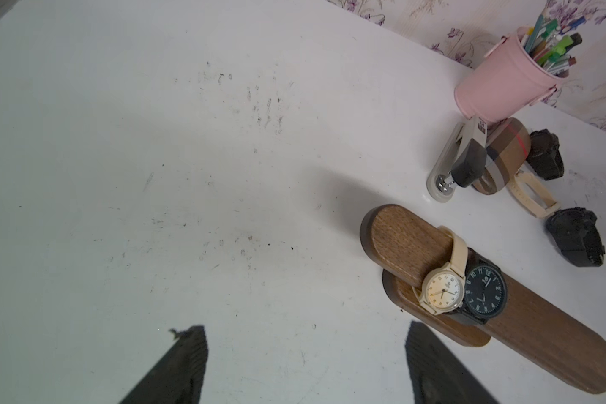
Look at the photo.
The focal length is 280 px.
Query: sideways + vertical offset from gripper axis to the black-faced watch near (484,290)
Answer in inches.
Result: right: 5.7 inches, down: 3.7 inches
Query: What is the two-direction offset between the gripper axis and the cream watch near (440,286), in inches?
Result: right: 4.1 inches, down: 3.3 inches
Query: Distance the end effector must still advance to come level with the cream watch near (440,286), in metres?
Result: approximately 0.102 metres
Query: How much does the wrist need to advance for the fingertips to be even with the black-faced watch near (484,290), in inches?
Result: approximately 4.2 inches
